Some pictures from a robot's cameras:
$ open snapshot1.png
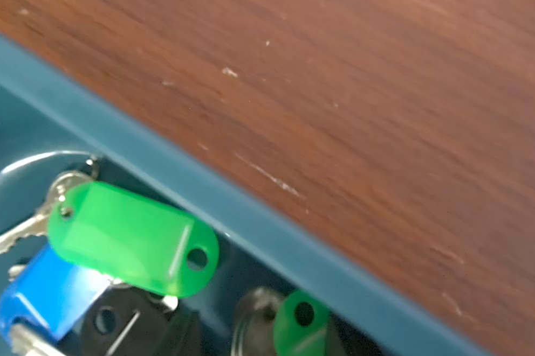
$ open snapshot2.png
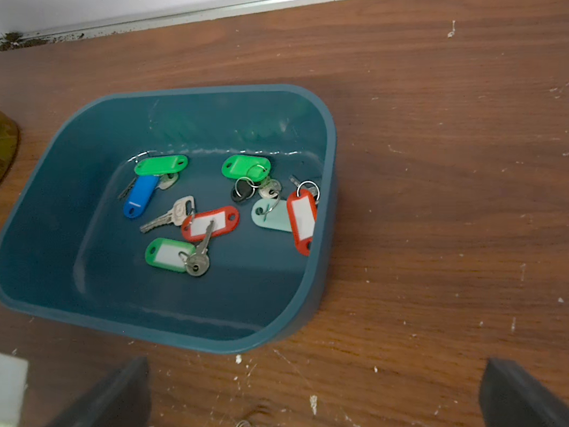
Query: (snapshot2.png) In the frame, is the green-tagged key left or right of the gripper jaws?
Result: Left
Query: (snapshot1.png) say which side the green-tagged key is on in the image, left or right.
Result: Left
